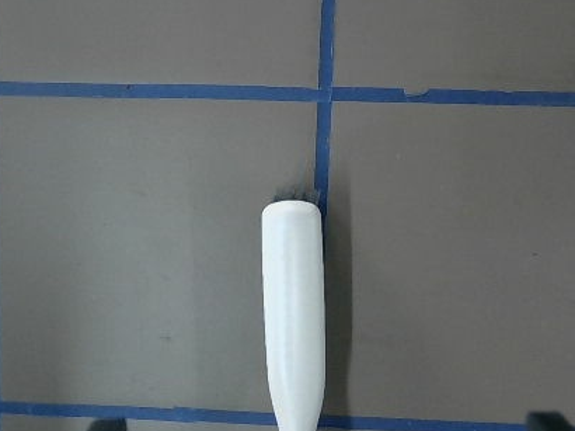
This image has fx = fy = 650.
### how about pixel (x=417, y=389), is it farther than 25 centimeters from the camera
yes

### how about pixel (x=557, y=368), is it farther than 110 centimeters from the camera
no

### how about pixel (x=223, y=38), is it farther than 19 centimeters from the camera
yes

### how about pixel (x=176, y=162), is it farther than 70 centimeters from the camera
no

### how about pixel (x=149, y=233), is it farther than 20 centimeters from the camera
yes

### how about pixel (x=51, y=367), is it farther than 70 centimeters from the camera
no

